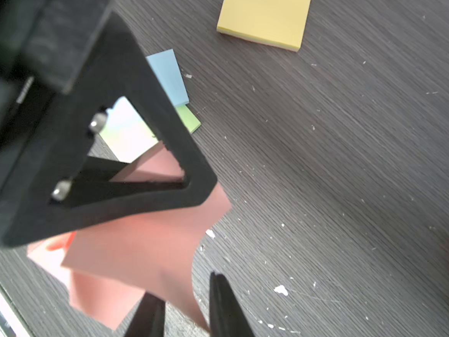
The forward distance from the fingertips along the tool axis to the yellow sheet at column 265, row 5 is 0.195 metres.
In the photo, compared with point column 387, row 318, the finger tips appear higher.
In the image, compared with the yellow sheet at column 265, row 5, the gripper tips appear lower.
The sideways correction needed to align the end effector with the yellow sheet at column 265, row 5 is 0.064 metres to the right.
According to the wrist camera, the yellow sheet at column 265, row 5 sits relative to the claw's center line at 0.084 metres up.
